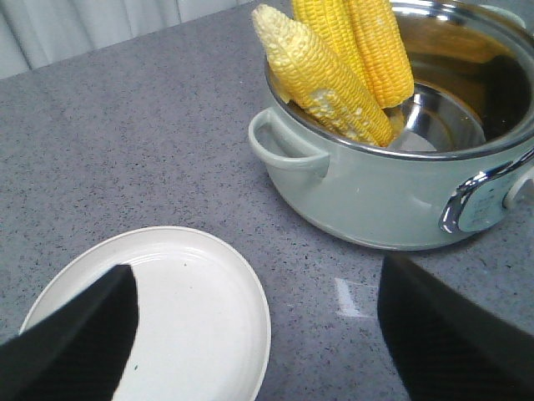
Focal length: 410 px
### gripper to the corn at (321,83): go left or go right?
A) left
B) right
B

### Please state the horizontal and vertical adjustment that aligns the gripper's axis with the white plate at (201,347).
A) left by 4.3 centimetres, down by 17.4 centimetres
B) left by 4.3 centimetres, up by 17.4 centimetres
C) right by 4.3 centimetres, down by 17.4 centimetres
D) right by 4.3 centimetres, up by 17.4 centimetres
A

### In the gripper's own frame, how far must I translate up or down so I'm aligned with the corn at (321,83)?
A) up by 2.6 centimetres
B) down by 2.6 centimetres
A

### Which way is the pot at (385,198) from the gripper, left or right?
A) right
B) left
A

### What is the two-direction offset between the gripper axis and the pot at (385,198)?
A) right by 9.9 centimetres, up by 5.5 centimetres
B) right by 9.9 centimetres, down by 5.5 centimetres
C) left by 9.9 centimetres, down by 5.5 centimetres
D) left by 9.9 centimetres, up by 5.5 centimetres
B

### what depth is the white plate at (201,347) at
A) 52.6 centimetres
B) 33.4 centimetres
B

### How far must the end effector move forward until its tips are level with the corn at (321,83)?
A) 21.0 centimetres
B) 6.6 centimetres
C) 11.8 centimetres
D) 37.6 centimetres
A

